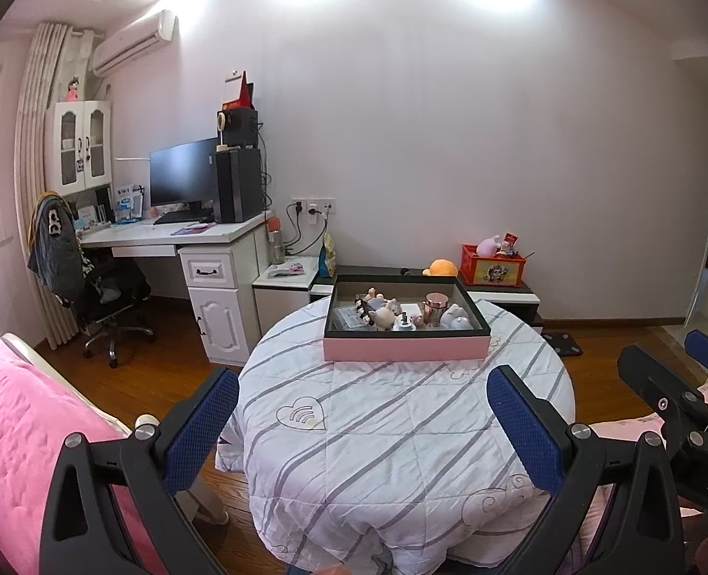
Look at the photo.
Which is nearer to us in this shot, point [469, 465] or point [245, 189]? Answer: point [469, 465]
Find the depth of point [541, 362]. Answer: 0.449 meters
Do you think point [305, 376] or point [431, 272] is closer to the camera? Answer: point [305, 376]
Point [346, 39] is further than point [372, 505] by how much? Answer: 0.979 meters
